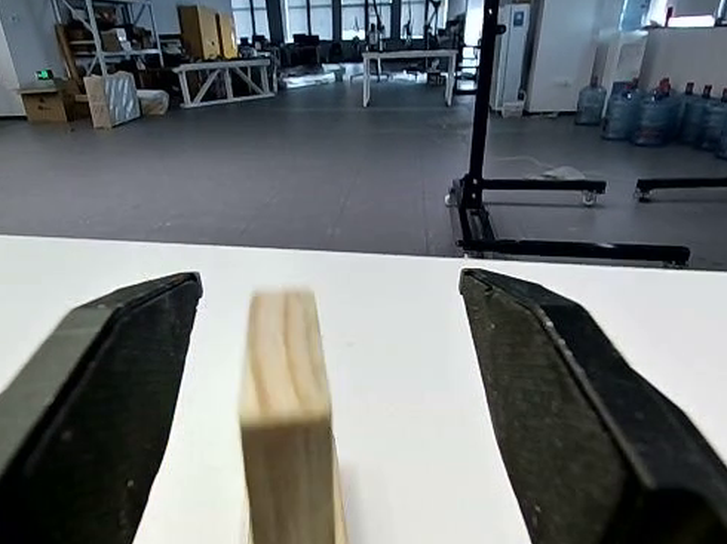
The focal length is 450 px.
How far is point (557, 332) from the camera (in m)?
0.067
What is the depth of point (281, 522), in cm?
9.3
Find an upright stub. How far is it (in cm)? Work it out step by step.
Location: (290, 432)
Endpoints: (243, 444), (335, 440)
Apparent span = √((335 − 243)² + (444 − 440)²) = 92 px
Actual span ≈ 1.8 cm
Distance = focal length × actual span / apparent span = 450 × 1.8 / 92 = 8.8 cm
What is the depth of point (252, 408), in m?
0.085
